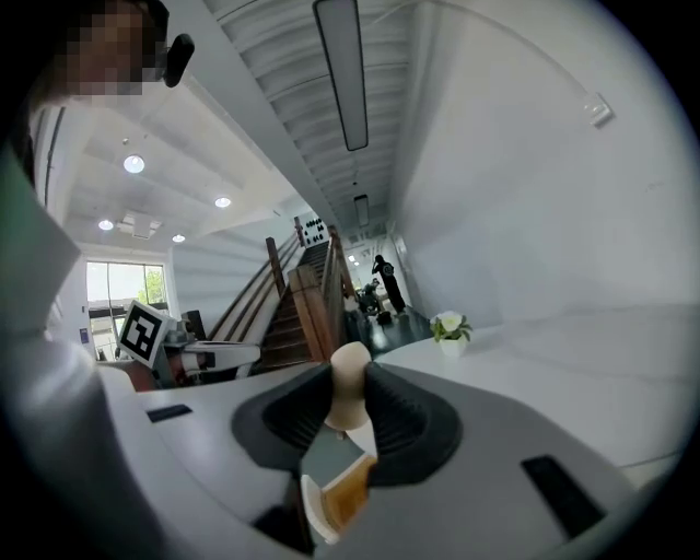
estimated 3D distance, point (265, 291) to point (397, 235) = 287.2cm
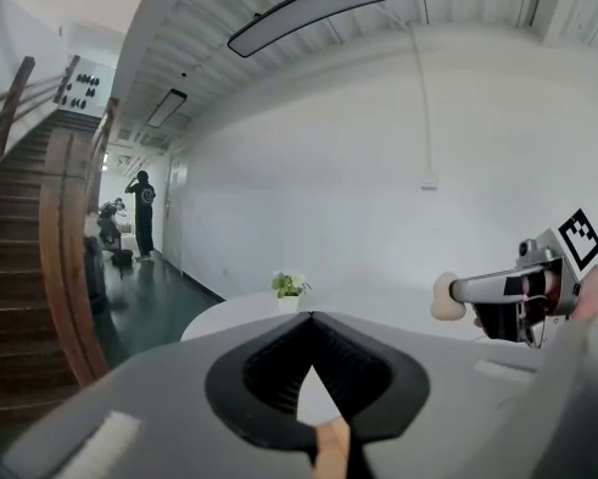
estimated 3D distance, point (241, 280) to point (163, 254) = 261.0cm
